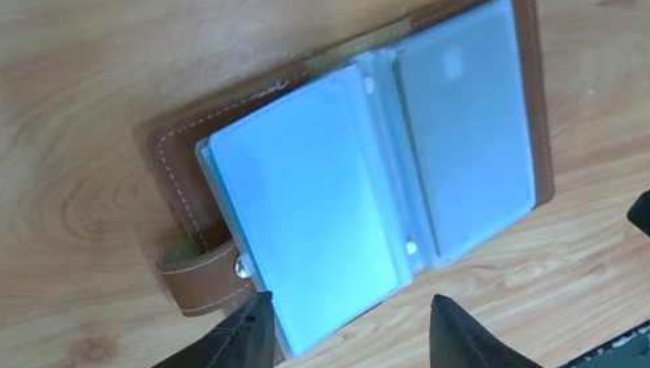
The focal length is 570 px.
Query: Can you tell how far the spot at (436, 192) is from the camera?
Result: The camera is 0.225m from the spot at (436, 192).
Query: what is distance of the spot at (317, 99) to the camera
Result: About 0.190m.
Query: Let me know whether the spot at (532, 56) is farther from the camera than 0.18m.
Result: yes
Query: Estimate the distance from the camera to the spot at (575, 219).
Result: Roughly 0.287m from the viewpoint.
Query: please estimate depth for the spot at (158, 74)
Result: That's 0.179m.
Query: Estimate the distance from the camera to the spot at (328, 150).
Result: Roughly 0.197m.
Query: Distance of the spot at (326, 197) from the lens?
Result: About 0.201m from the camera.
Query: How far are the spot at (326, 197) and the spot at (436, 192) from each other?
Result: Looks like 0.050m.
